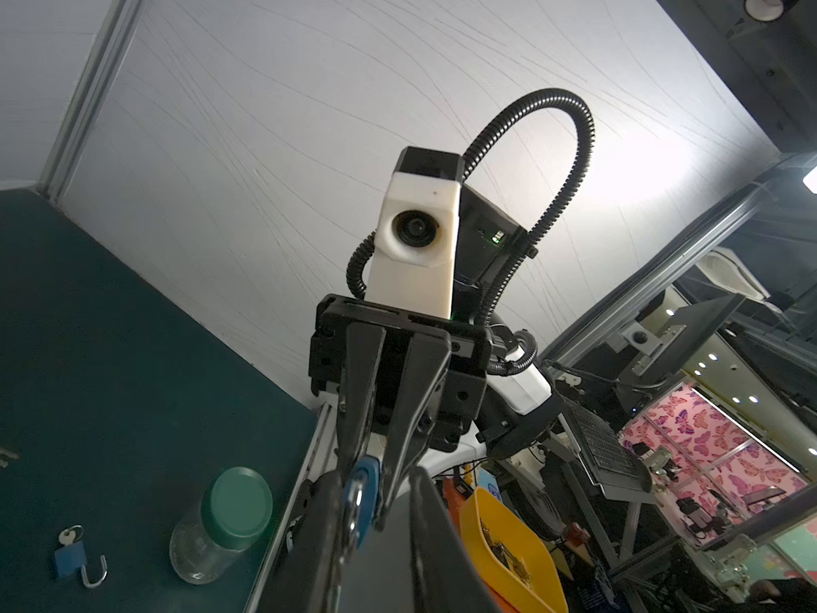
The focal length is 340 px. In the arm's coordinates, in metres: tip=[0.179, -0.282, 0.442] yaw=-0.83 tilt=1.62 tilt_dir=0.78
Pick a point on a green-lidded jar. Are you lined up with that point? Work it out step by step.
Green-lidded jar: pixel (225, 522)
Spot straight below the gripper: below the image
Gap right in the image: about 0.051 m
Gap up in the image: about 0.193 m
Image right, in the arm's axes = (cos(yaw), sin(yaw)) = (cos(-0.83), sin(-0.83)) = (0.675, -0.738)
Image up, in the arm's axes = (-sin(yaw), cos(yaw)) = (0.738, 0.675)
Move = gap right * image right + gap up * image up = 0.051 * (0.675, -0.738) + 0.193 * (0.738, 0.675) = (0.177, 0.093) m
New position = tip + move = (0.179, -0.282) + (0.177, 0.093) = (0.356, -0.189) m
Distance to move = sqrt(0.177^2 + 0.093^2) = 0.200 m
Lined up (within 0.02 m)? 0.200 >= 0.02, so no
